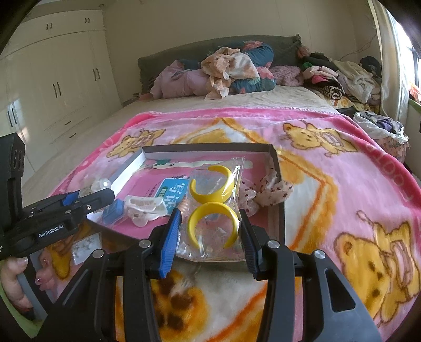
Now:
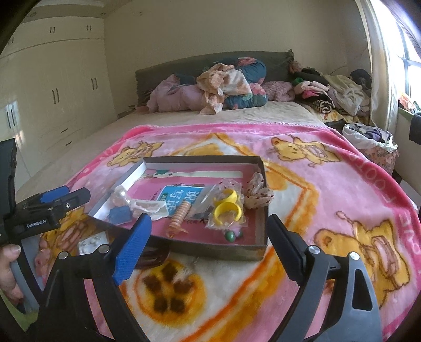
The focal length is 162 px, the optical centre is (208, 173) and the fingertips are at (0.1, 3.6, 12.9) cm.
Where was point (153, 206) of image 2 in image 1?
[149, 204]
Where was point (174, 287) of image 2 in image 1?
[172, 301]
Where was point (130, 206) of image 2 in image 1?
[124, 203]
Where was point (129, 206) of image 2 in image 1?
[123, 204]
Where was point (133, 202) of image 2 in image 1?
[128, 199]
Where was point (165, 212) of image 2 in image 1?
[163, 210]
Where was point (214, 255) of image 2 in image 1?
[218, 265]
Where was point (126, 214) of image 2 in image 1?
[118, 214]
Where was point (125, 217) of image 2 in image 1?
[117, 217]
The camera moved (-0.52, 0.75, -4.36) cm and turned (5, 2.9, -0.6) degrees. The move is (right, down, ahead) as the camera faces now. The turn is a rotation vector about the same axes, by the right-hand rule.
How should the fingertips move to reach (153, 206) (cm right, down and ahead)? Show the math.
In image 1: (149, 204)
Lens distortion: small
Without the rotation = (149, 204) rotated by (-5, -2.9, 0.6) degrees = (138, 219)
Parallax in x = 138 - 153 = -15 px
Pixels from centre = 138 - 208 = -70 px
Depth = (focal length * move right - pixels from centre * move ahead) / parallax = (162 * (-0.52) - (-70) * (-4.36)) / (-15) = (-84.24 - 305.2) / (-15) = -389.44 / (-15) = 26.0 cm
Right of the camera: about -9.4 cm
Down from the camera: about 5.7 cm
From the fingertips = (right, down, depth) - fingertips = (-9.4, 5.7, 26.0) - (0.1, 3.6, 12.9) = (-9.5, 2.1, 13.1) cm
Between the fingers? no
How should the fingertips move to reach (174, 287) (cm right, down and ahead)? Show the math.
In image 1: (172, 301)
Lens distortion: too large to triangulate
Depth: about 15.8 cm
Right of the camera: about -4.2 cm
Down from the camera: about 13.9 cm
From the fingertips = (right, down, depth) - fingertips = (-4.2, 13.9, 15.8) - (0.1, 3.6, 12.9) = (-4.3, 10.3, 2.9) cm
Between the fingers? no
